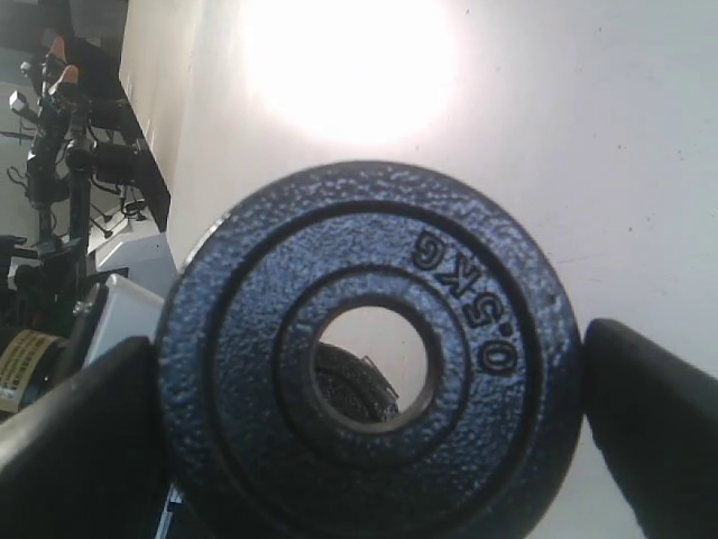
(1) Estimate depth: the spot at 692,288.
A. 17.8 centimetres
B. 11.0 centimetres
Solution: A. 17.8 centimetres
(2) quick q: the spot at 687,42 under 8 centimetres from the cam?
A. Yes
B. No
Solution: B. No
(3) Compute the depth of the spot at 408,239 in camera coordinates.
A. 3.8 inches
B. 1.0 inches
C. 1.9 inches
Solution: A. 3.8 inches
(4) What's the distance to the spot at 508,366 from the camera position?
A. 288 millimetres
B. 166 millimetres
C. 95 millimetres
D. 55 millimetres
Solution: C. 95 millimetres
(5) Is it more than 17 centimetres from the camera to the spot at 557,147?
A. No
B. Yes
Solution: B. Yes
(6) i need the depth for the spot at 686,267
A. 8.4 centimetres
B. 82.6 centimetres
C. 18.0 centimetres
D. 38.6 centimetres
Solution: C. 18.0 centimetres
